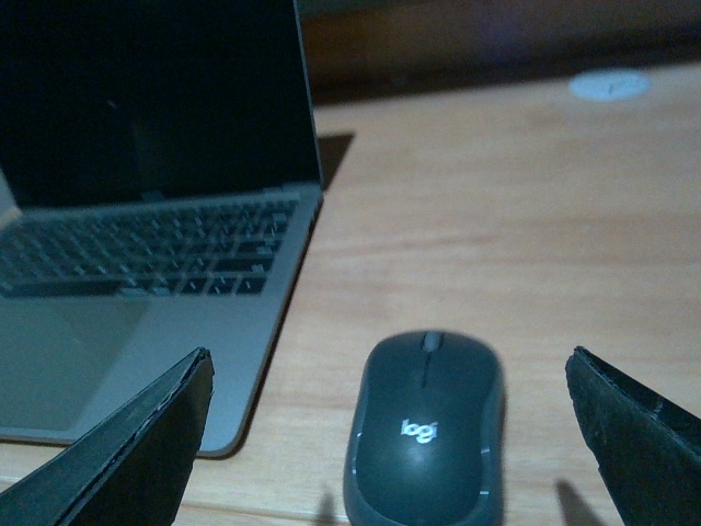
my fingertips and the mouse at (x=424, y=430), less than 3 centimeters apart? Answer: no
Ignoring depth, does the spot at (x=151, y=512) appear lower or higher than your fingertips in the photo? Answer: lower
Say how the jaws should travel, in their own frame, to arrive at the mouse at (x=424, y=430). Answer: 1.8 centimeters to the right / 5.5 centimeters down / 2.8 centimeters forward
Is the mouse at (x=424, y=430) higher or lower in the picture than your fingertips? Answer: lower
